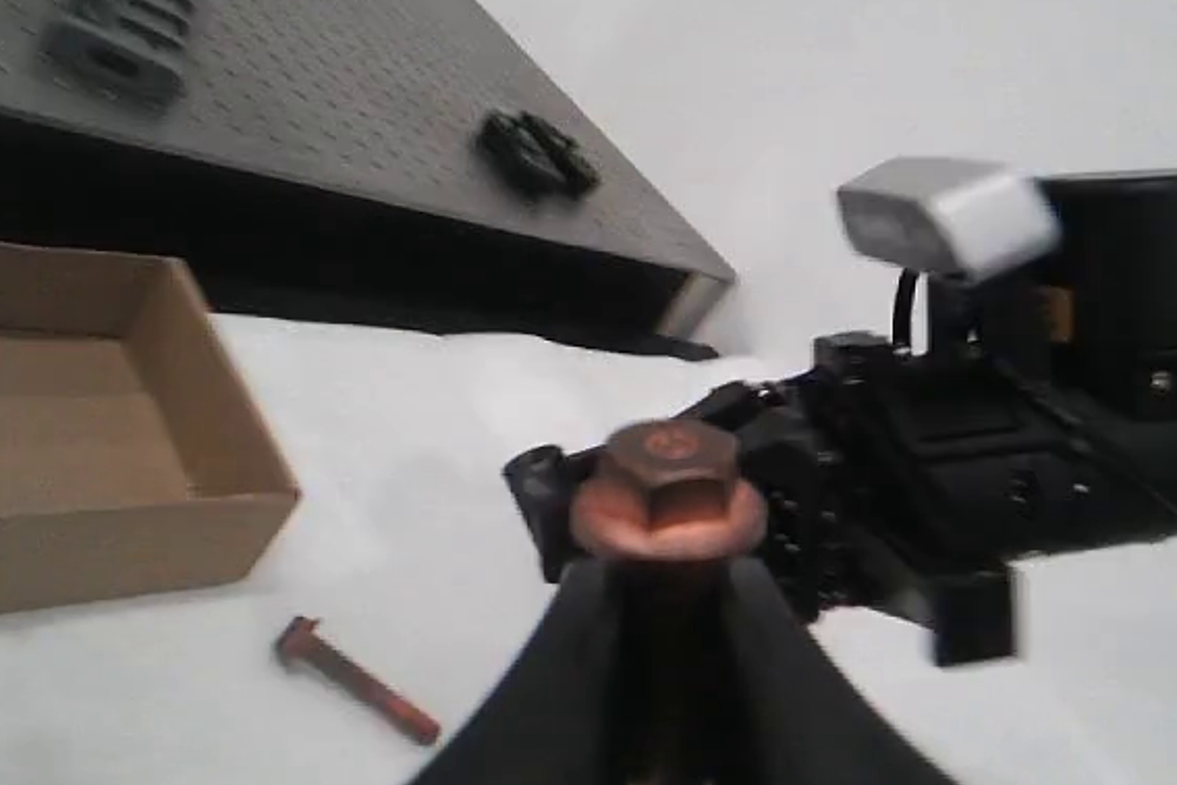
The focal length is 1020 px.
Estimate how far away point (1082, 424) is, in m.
0.28
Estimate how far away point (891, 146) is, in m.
0.88
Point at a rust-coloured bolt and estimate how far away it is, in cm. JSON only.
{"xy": [299, 644], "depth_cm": 39.2}
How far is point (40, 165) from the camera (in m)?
0.50
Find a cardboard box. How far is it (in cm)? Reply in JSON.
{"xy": [138, 472], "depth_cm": 42.4}
